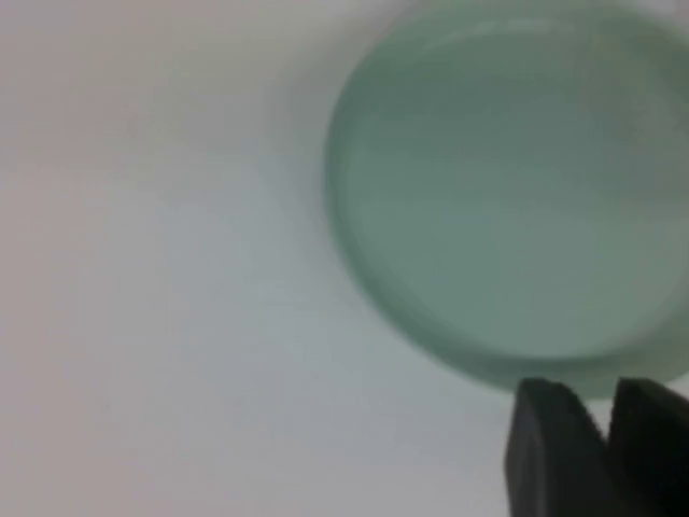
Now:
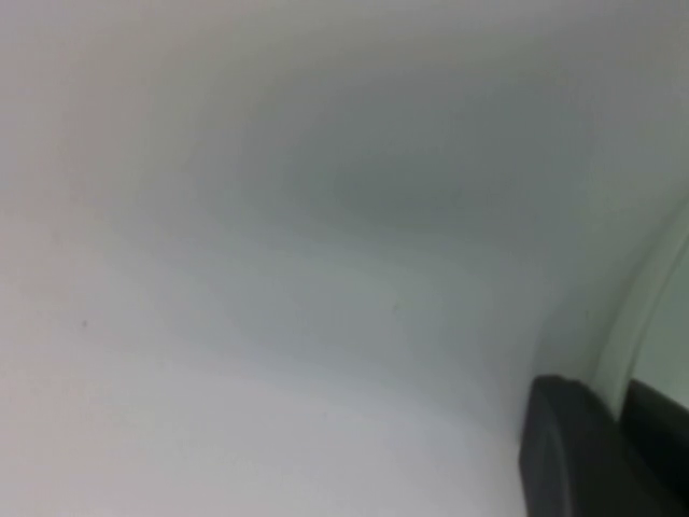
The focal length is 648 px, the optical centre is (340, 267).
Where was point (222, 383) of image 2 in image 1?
[200, 169]
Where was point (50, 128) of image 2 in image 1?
[136, 79]
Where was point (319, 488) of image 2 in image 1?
[242, 212]
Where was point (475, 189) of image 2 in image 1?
[300, 88]
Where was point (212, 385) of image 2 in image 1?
[196, 170]
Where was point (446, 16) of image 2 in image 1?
[282, 29]
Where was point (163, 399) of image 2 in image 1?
[176, 176]
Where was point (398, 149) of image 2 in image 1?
[268, 76]
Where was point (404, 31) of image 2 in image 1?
[267, 35]
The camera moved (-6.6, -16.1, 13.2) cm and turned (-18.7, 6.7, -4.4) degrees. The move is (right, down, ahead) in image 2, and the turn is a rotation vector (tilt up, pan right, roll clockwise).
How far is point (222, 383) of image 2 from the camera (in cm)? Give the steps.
Same point in image 1: (200, 169)
Lens distortion: small
Corrected for the turn = (200, 169) rotated by (18.7, -6.7, 4.4) degrees = (114, -92)
Parallax in y = -92 - 383 = -475 px
Pixels from centre = -92 - 267 = -359 px
Depth = (focal length * move down - pixels from centre * move ahead) / parallax = (648 * (-16.1) - (-359) * 13.2) / (-475) = (-10432.8 - (-4738.8)) / (-475) = -5694 / (-475) = 12.0 cm
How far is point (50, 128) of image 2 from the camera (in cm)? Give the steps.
Same point in image 1: (136, 79)
Lens distortion: small
Corrected for the turn = (136, 79) rotated by (18.7, -6.7, 4.4) degrees = (30, -226)
Parallax in y = -226 - 128 = -354 px
Pixels from centre = -226 - 267 = -493 px
Depth = (focal length * move down - pixels from centre * move ahead) / parallax = (648 * (-16.1) - (-493) * 13.2) / (-354) = (-10432.8 - (-6507.6)) / (-354) = -3925.2 / (-354) = 11.1 cm
